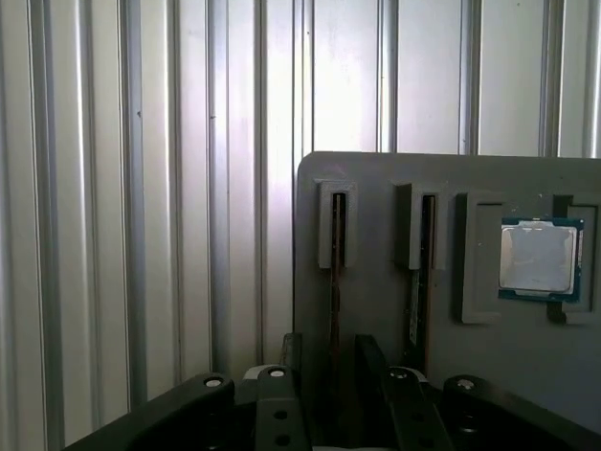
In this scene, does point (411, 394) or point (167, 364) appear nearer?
point (411, 394)

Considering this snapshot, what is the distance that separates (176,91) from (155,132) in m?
0.021

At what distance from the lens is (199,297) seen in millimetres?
177

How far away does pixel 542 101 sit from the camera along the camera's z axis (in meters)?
0.177

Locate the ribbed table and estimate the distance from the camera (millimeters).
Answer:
(141, 187), 175 millimeters

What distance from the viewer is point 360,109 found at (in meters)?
0.175

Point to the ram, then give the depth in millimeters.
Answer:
[336, 273], 156 millimeters

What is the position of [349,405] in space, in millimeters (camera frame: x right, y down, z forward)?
(23, 85, 177)

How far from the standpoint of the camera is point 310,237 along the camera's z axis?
0.557 feet

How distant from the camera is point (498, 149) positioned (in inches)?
6.95

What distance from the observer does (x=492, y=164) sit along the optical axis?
17.0 centimetres

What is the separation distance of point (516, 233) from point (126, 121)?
0.183 meters

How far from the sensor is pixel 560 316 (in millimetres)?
171

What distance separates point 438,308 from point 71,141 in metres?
0.185

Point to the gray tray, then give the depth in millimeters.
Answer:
[379, 171], 169 millimeters

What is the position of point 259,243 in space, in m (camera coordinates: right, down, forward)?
(-0.019, 0.009, 0.177)

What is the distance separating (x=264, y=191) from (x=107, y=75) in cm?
8.9

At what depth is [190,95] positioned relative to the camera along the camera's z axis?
173 mm

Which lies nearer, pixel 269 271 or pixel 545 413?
pixel 545 413

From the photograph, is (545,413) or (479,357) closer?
(545,413)
